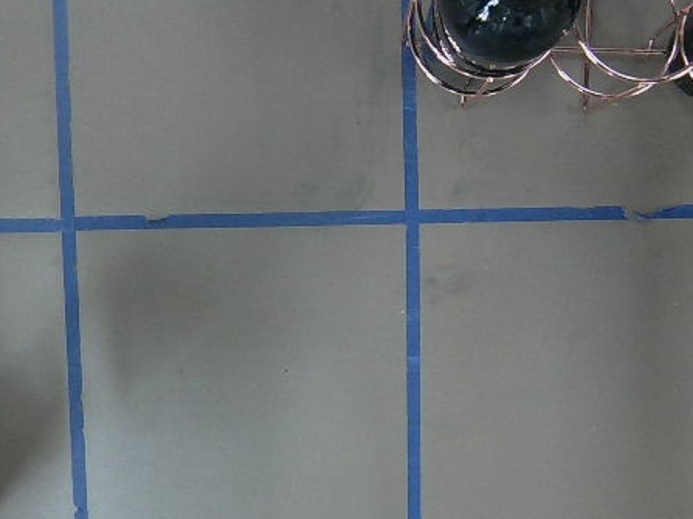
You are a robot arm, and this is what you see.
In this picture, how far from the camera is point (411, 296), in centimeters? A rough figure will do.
52 centimeters
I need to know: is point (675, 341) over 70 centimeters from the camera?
nope
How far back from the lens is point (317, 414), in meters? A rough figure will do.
0.52 meters
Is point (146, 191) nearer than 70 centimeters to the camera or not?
yep
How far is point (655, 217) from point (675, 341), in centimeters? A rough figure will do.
9 centimeters
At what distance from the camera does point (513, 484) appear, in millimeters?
523 millimeters
